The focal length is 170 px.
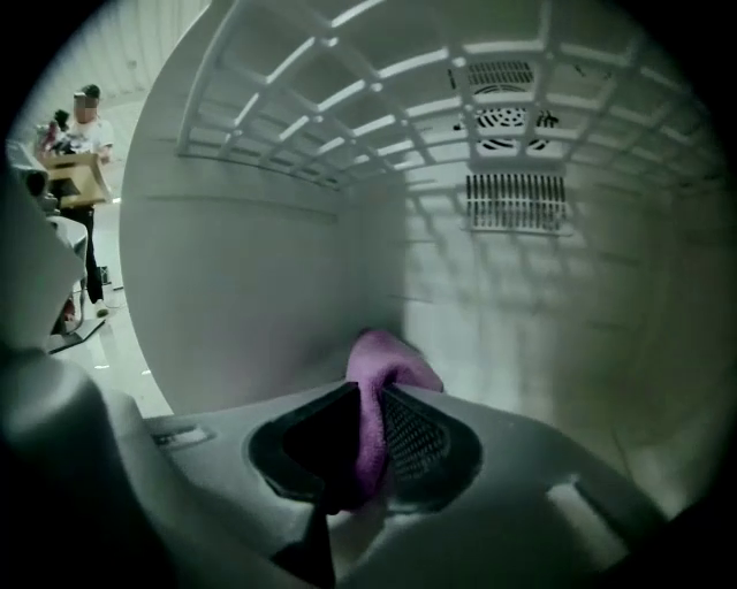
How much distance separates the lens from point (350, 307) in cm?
22.3

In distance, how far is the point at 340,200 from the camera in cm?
18.7

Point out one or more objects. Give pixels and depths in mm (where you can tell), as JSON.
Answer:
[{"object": "wire shelf", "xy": [321, 116]}, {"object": "fridge", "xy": [241, 275], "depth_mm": 124}]

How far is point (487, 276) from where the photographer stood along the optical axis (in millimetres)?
134

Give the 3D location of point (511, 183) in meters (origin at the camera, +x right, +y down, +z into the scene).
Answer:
(0.117, -0.095, 0.104)

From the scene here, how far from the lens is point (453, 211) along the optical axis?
13.7 centimetres

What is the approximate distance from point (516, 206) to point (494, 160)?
43 mm

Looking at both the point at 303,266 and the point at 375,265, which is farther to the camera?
the point at 375,265

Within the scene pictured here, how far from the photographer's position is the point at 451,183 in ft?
0.43

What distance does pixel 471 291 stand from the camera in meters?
0.14

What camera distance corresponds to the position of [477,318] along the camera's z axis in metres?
0.15

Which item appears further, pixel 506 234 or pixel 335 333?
pixel 335 333

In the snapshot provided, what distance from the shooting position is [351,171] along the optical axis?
172 mm

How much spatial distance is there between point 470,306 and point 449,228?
0.242 feet

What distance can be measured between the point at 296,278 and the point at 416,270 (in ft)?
0.39

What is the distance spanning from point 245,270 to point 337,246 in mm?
103

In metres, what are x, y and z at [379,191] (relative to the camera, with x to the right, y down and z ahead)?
(0.011, -0.114, 0.168)

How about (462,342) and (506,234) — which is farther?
(462,342)
